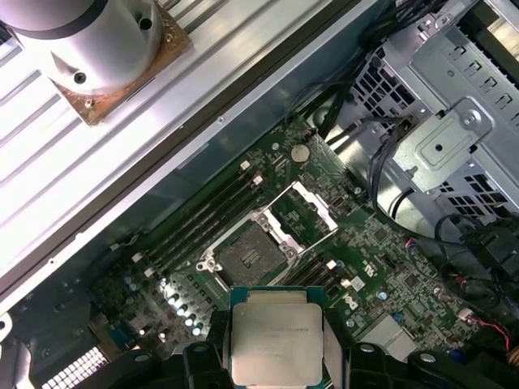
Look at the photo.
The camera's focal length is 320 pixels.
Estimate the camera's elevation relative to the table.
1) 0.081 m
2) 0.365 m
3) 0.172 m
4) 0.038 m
2

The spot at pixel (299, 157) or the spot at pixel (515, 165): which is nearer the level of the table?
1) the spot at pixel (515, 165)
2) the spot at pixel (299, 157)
2

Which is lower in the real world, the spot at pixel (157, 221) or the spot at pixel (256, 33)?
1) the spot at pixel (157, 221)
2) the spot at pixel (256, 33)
2

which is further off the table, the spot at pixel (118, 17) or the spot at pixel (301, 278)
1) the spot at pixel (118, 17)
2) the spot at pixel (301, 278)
1

